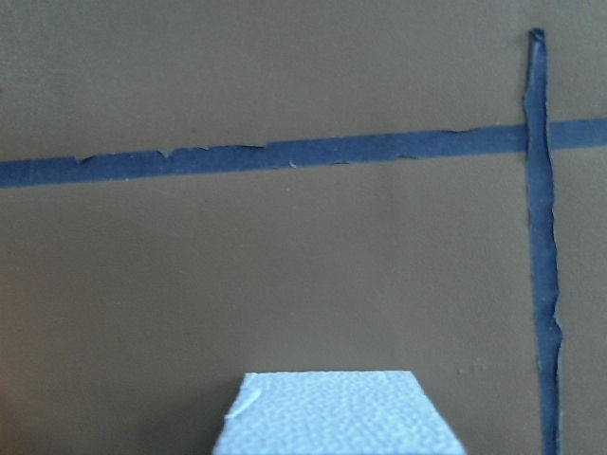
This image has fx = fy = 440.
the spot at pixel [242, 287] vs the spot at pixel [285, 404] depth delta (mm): 26
